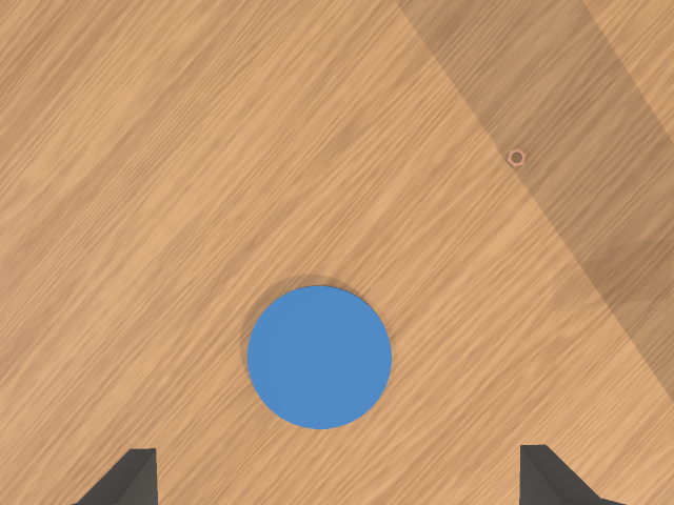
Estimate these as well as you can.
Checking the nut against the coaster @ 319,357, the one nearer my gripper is the coaster.
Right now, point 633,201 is 0.267 m from the gripper tips.
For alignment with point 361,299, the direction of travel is right.
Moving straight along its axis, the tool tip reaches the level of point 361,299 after 0.186 m.
